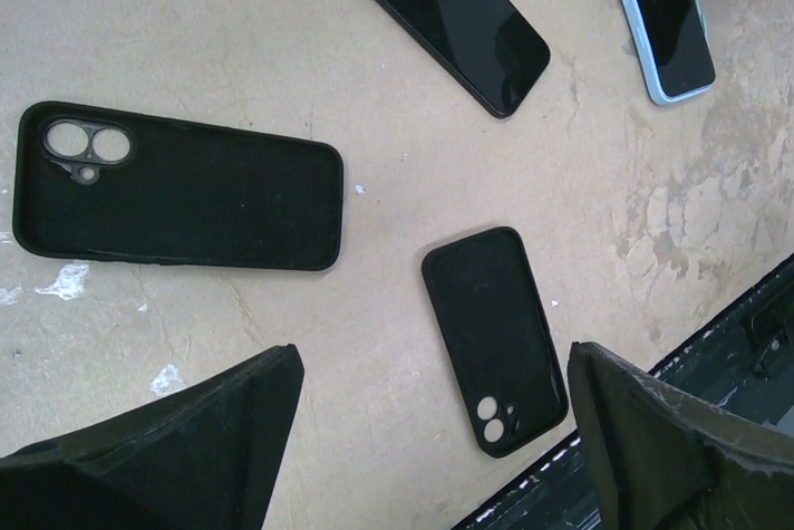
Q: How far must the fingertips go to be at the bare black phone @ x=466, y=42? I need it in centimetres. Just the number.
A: 25.0
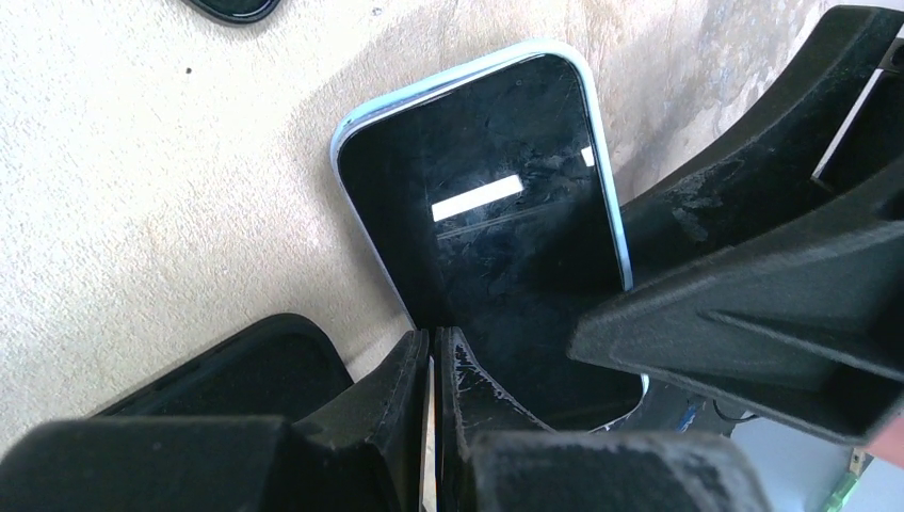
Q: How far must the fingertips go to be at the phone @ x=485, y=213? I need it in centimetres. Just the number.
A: 4.3
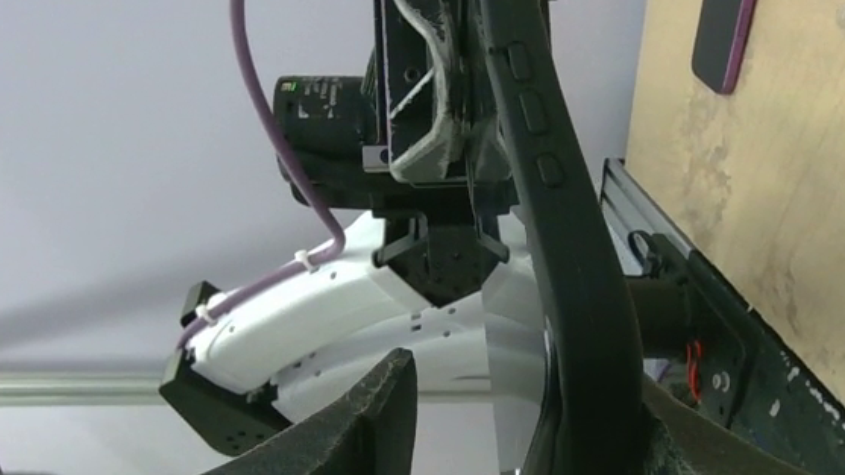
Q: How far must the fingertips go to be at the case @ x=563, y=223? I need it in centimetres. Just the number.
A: 5.2
